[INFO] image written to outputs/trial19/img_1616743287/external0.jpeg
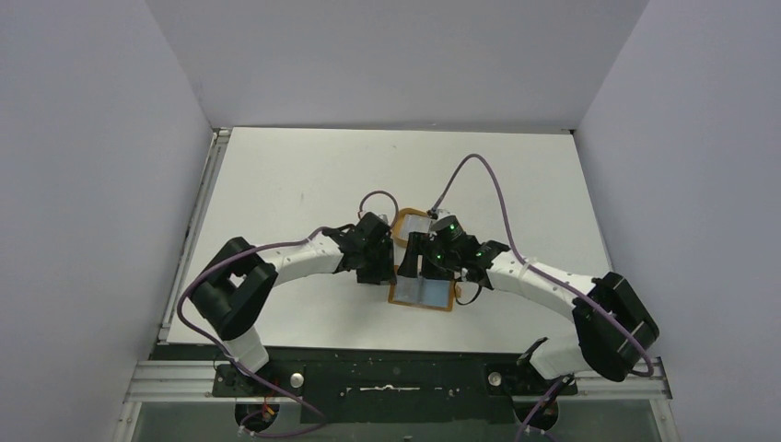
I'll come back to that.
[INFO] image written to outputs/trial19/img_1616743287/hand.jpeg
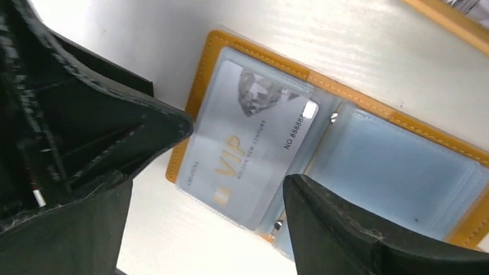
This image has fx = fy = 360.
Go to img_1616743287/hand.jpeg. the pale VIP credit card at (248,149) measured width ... 57 millimetres
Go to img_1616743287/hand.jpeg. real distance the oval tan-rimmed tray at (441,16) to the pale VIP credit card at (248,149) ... 103 millimetres
